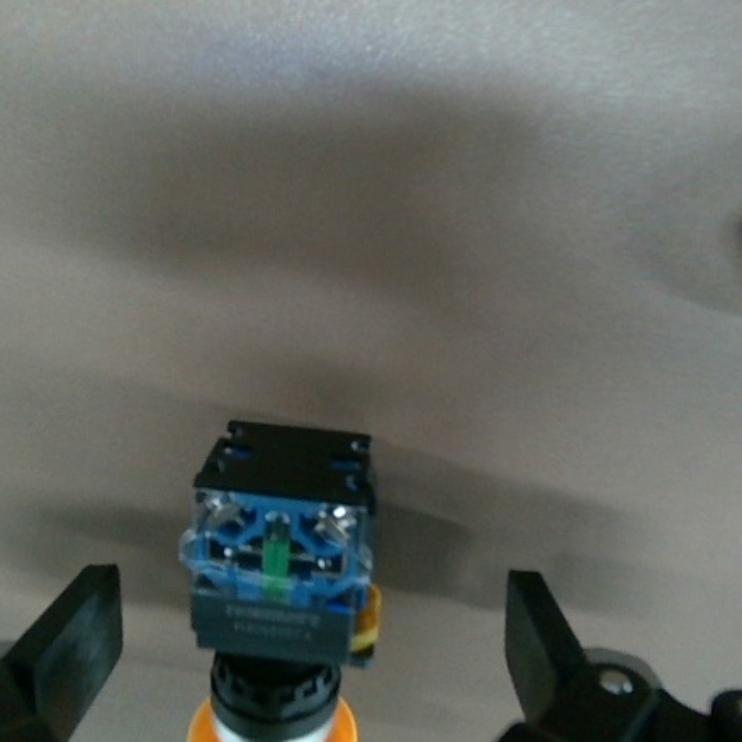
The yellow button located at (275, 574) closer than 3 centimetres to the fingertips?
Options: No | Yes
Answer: No
